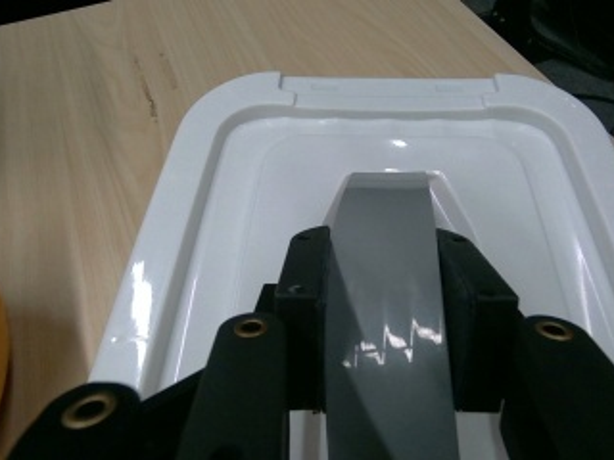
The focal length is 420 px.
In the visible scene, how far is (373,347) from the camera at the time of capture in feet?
0.258

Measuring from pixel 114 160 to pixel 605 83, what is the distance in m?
1.614

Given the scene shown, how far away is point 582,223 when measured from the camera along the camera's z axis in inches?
5.16

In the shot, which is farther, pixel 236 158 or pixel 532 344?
pixel 236 158

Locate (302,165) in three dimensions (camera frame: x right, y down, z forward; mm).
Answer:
(-2, -24, 158)

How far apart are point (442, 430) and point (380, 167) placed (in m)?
0.103

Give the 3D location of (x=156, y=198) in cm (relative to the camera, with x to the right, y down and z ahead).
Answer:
(-5.0, -1.1, 14.2)

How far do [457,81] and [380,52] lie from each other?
0.819 feet

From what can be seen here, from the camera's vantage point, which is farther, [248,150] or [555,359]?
[248,150]

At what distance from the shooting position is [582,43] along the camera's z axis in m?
1.376

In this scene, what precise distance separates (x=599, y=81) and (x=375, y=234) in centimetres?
168.7

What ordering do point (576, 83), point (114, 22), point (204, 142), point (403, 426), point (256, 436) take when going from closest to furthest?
point (256, 436), point (403, 426), point (204, 142), point (114, 22), point (576, 83)

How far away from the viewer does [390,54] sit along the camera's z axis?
0.398m

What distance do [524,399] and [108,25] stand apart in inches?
20.01

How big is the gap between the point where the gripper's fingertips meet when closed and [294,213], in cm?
3.6

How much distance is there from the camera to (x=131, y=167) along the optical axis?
336mm

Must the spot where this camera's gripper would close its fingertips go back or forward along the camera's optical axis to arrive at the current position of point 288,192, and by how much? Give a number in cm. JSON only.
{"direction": "forward", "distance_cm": 3.5}

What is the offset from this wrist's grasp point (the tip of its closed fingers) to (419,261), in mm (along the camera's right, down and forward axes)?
(7, -2, -24)

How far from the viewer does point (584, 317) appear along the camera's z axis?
0.365 ft

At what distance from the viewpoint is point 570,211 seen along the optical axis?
0.444 feet

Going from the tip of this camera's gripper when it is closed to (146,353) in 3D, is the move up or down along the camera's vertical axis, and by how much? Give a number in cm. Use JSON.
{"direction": "down", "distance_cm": 2.0}

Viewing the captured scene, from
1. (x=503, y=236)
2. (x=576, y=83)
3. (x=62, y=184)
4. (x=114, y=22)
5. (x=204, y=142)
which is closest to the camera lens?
(x=503, y=236)

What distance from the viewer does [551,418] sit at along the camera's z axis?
0.169 ft

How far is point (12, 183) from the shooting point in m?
0.335

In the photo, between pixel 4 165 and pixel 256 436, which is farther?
pixel 4 165

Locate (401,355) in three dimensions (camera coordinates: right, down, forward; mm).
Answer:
(18, 24, 77)
